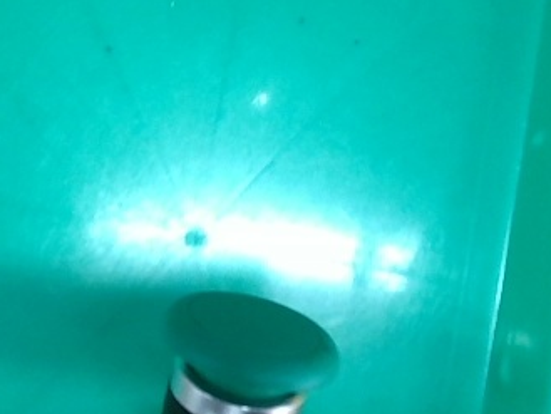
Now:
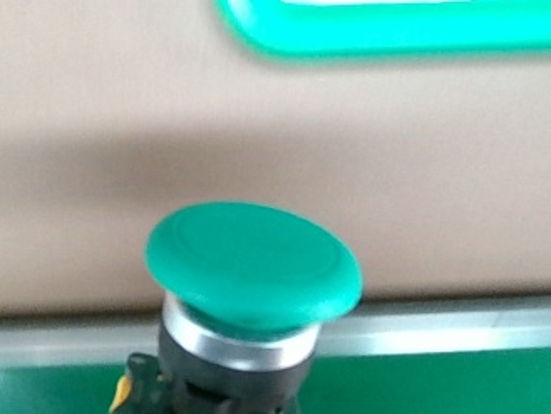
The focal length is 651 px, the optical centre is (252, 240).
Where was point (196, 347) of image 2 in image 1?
moved
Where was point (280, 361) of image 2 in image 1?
moved
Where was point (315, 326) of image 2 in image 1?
moved
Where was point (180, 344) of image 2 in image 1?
moved
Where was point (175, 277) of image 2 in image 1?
moved
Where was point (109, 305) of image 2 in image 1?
out of view
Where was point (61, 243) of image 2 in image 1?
out of view
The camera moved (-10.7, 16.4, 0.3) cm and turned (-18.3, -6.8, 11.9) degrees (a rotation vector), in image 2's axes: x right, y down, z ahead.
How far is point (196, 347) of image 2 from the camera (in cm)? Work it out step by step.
Same point in image 1: it moved, so can't triangulate
Depth ≈ 11.6 cm
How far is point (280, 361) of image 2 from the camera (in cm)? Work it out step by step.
Same point in image 1: it moved, so can't triangulate
Depth ≈ 11.7 cm
